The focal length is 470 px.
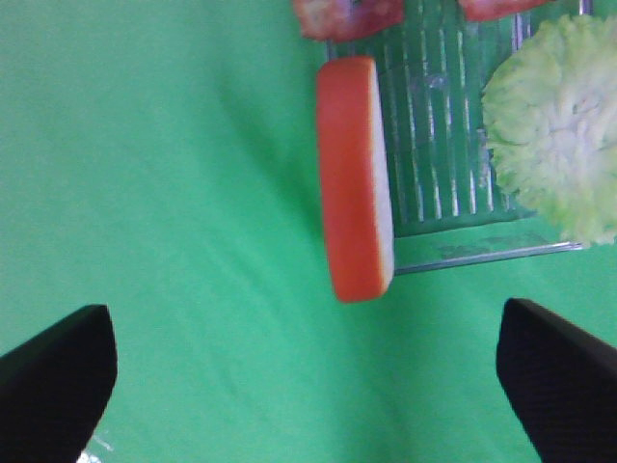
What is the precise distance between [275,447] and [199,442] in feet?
0.18

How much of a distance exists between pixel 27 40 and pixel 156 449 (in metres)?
0.29

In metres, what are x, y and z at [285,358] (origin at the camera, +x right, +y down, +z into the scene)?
(-0.014, 0.102, 0.329)

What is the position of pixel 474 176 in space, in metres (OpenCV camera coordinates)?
(0.107, -0.022, 0.304)

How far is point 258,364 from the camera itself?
330 mm

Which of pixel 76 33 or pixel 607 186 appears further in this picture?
pixel 76 33

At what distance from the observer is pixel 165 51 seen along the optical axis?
0.29m

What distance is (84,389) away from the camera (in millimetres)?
105

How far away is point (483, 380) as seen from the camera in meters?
0.33

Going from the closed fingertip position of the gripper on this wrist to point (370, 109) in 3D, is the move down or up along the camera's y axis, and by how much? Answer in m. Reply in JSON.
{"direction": "up", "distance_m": 0.068}

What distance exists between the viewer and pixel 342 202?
0.552 ft

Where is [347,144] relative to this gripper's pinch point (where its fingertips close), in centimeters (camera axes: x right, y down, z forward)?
(1.4, -5.5, 4.5)

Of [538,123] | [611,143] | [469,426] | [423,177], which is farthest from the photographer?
[469,426]

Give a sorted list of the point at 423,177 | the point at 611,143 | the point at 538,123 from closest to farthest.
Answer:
the point at 611,143, the point at 538,123, the point at 423,177

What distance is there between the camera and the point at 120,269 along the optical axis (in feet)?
1.04

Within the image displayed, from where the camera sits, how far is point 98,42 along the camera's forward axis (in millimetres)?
294

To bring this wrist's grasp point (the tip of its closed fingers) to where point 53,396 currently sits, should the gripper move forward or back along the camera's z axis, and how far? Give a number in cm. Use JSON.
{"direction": "back", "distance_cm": 2.7}

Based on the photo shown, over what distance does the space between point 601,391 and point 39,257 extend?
1.069ft

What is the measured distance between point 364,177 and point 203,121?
0.540ft

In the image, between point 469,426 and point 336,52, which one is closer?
point 336,52

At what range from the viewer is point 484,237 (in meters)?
0.31

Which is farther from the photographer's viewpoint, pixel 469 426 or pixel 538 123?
pixel 469 426

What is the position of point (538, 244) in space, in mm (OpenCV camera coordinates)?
(151, 22, 312)

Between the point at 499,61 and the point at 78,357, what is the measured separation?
28.1 centimetres

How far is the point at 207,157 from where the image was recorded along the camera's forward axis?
30.5 centimetres

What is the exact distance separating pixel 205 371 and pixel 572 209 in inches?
9.93

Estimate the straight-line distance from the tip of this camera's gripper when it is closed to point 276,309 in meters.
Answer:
0.21
